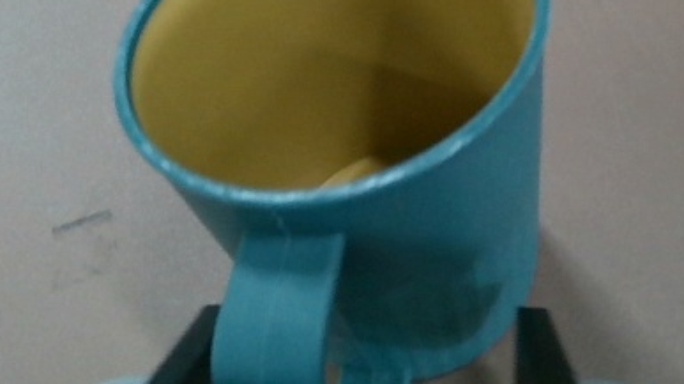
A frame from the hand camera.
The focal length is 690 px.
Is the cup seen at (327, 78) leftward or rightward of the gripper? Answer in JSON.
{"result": "left"}
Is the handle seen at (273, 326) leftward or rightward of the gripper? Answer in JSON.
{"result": "left"}
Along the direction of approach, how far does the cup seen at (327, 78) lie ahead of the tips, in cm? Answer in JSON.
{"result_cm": 3.6}
